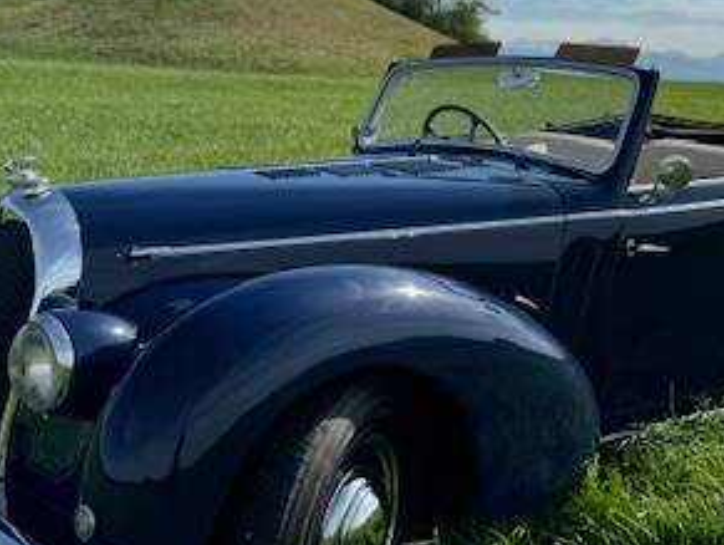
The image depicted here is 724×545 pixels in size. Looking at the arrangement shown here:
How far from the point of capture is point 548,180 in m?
3.60

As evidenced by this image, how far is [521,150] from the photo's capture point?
3.86 metres

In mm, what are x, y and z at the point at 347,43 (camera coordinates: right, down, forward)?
(-885, -13881, 65860)

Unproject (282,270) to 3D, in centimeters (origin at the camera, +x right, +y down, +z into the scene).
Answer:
(-21, -1, 307)

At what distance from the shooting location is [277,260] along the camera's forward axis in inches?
124

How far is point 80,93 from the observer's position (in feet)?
99.5

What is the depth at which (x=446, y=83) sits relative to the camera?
4376 millimetres

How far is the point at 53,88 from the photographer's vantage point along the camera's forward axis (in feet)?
106

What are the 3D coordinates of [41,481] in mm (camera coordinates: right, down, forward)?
(-752, 492, 2809)

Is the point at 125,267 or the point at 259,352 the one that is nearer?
the point at 259,352

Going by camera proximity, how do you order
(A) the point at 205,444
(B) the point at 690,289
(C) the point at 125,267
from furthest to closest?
1. (B) the point at 690,289
2. (C) the point at 125,267
3. (A) the point at 205,444

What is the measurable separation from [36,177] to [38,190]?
0.16ft

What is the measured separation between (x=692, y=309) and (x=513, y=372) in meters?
1.14

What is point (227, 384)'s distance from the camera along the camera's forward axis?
2517 mm

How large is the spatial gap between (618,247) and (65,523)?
1.87 metres

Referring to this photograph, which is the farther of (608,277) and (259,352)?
(608,277)

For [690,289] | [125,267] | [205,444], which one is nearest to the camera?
[205,444]

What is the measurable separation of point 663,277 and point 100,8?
7088cm

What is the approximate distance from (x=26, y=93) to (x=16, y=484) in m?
27.9

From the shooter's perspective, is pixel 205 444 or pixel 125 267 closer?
pixel 205 444

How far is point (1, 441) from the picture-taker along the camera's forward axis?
2.90 m

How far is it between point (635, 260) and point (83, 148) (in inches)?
510

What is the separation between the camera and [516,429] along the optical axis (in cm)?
299
